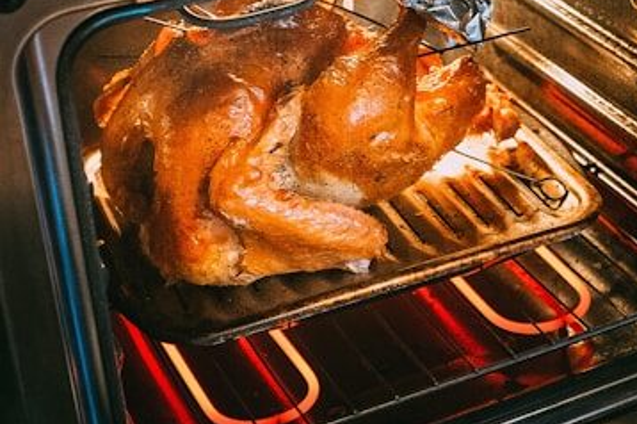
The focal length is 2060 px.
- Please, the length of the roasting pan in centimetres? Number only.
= 40
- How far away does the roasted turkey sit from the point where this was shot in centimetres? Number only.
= 160
